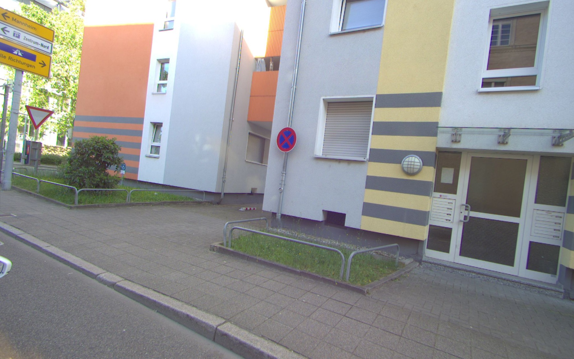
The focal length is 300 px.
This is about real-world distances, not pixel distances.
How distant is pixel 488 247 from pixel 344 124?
377cm

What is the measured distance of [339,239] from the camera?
671 centimetres

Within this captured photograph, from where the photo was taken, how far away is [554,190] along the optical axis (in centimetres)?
515

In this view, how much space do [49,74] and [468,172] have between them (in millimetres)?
12843

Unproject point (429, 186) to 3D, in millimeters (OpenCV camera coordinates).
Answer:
(2714, -18, 5688)

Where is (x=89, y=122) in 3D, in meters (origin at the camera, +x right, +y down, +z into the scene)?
(-10.40, -3.27, 15.43)

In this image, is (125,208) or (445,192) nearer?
(445,192)

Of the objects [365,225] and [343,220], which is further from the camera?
[343,220]

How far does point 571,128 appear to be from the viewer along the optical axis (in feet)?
15.5

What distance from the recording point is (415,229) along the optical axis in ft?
19.0

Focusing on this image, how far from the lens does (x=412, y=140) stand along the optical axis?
5864mm

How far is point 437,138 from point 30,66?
1222 cm

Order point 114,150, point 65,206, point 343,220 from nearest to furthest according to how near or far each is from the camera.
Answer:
point 343,220, point 65,206, point 114,150

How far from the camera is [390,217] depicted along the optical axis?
6.02 meters

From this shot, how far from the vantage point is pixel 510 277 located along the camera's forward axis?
528 cm

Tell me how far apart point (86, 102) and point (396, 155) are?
54.1 feet

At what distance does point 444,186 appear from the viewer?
5.95m

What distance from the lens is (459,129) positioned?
542cm

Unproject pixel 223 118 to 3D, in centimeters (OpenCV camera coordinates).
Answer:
(-259, -264, 1181)

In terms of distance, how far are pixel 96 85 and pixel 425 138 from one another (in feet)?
53.7

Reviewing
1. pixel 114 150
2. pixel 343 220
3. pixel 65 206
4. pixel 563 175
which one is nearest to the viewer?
pixel 563 175

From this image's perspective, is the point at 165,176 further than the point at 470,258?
Yes

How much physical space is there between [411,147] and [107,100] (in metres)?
15.1
